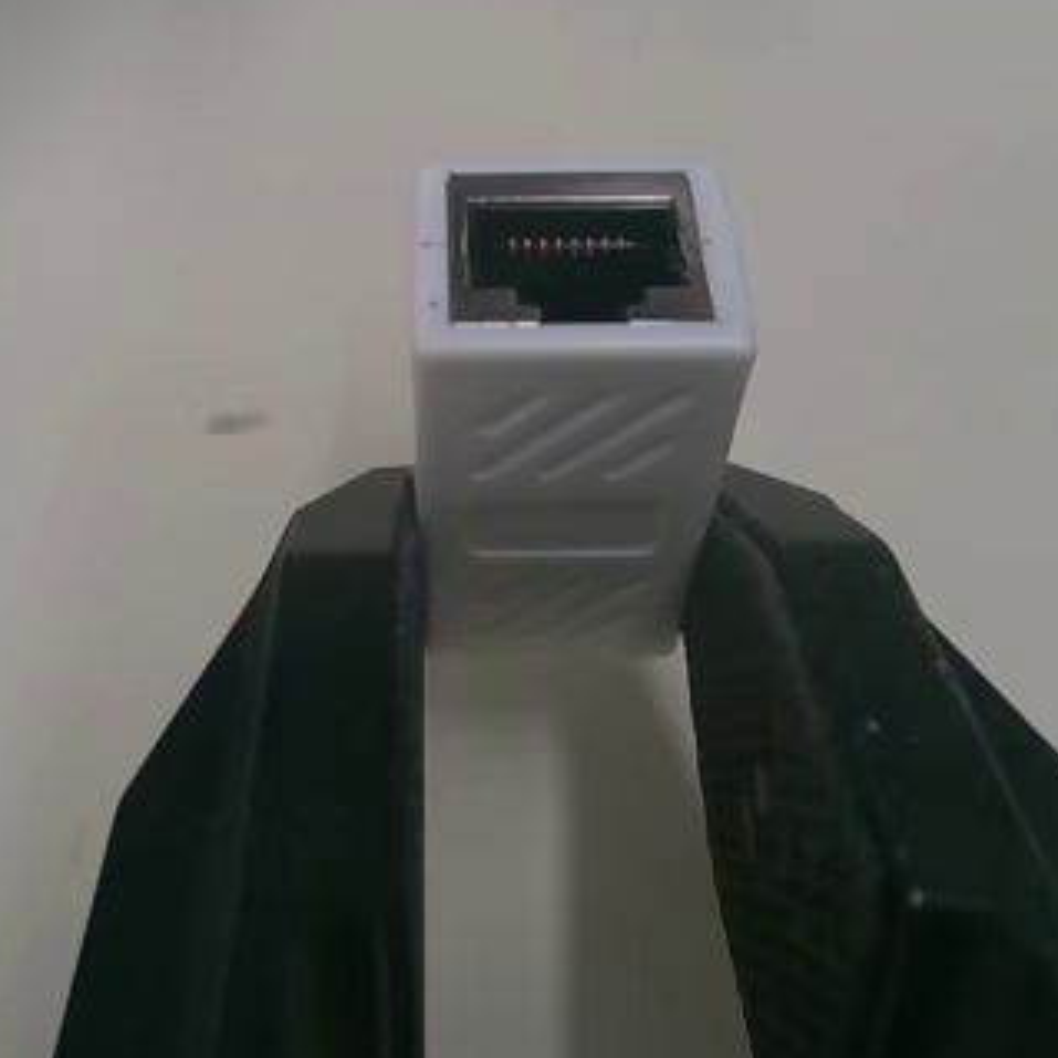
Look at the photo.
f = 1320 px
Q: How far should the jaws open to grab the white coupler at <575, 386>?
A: 2.0 centimetres.
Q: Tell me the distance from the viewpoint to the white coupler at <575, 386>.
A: 8.1 centimetres.
